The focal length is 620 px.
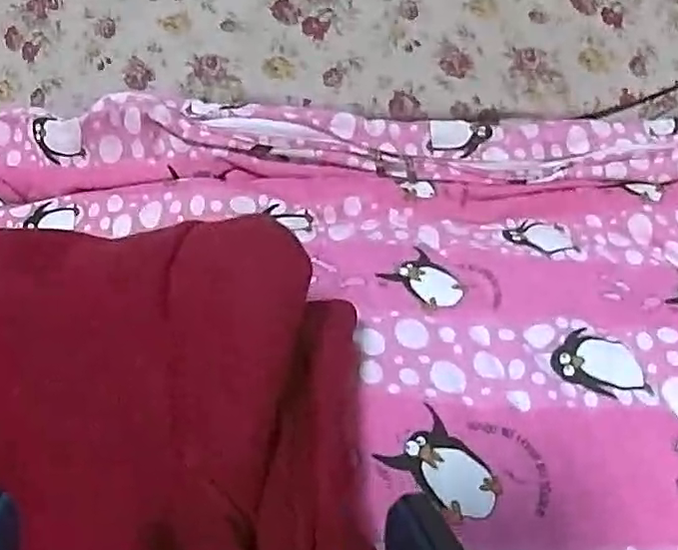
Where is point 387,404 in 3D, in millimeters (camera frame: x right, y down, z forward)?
(24, 59, 279)

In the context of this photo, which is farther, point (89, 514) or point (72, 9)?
point (72, 9)

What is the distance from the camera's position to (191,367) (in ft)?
0.696

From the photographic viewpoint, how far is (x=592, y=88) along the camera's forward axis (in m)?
0.452

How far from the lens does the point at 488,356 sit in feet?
1.003

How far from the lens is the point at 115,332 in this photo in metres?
0.229

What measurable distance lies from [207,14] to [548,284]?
0.346 meters

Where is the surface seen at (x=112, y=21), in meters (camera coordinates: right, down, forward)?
(-0.187, -0.229, 0.479)

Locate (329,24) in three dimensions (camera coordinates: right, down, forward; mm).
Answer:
(0, -204, 472)

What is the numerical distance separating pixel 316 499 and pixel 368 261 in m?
0.204

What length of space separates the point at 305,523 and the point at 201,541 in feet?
0.128

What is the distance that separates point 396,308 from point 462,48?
24.5 centimetres

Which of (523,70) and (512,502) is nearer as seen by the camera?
(512,502)

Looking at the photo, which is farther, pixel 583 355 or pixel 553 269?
pixel 553 269

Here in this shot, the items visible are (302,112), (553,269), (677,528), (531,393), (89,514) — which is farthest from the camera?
(302,112)

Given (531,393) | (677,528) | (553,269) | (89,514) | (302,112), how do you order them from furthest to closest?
1. (302,112)
2. (553,269)
3. (531,393)
4. (677,528)
5. (89,514)

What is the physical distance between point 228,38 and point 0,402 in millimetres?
366

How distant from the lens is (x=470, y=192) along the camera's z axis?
1.487 feet

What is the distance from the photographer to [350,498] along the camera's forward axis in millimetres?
210

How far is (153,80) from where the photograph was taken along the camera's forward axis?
0.474 meters

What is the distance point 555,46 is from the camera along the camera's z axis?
459mm

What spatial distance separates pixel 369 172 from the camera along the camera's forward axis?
0.465m

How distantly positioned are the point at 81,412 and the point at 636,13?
1.712ft
